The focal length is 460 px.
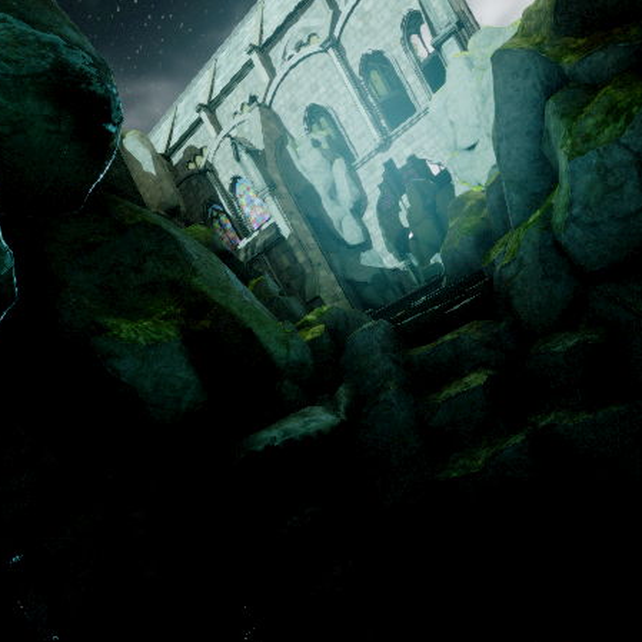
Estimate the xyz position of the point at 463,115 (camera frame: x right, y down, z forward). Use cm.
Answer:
(603, -853, 1920)

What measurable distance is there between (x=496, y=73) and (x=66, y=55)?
7561 mm

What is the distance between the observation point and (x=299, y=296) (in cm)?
2788

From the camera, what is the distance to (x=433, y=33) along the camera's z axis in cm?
2021

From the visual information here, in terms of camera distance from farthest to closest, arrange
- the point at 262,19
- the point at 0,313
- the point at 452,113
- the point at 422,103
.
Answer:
the point at 262,19 → the point at 422,103 → the point at 452,113 → the point at 0,313

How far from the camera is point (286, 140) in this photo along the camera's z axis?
29901 millimetres

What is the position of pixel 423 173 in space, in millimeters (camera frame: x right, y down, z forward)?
(9572, -13355, 42096)

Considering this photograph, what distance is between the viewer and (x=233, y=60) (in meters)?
37.6

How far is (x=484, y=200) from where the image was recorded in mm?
11966

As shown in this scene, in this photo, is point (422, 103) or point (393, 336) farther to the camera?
point (422, 103)

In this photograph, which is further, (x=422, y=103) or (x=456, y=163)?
(x=422, y=103)

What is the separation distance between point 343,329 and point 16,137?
24.4 ft

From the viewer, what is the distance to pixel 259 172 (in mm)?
26352

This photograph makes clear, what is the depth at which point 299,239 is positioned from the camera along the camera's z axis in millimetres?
26325

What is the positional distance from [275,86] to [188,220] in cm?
1184

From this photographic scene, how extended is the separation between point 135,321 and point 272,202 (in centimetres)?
1919

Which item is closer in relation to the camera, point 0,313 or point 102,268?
point 0,313

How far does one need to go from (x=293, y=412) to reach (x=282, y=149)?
2481cm

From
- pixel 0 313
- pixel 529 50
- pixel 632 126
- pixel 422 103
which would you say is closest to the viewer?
pixel 632 126

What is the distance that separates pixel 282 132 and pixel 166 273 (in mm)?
23747

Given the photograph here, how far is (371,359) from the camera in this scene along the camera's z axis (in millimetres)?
9800

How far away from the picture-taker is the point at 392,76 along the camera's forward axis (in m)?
38.7

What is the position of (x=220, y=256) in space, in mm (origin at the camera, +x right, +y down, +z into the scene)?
(-2683, -1732, 13130)
